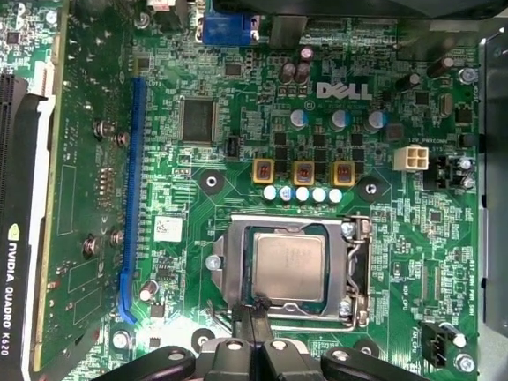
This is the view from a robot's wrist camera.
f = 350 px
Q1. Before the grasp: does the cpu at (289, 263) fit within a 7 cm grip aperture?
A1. Yep.

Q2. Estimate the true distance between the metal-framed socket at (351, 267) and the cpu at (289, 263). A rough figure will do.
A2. 3 cm.

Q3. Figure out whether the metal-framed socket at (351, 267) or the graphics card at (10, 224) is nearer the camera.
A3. The graphics card.

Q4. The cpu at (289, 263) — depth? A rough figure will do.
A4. 16 cm.

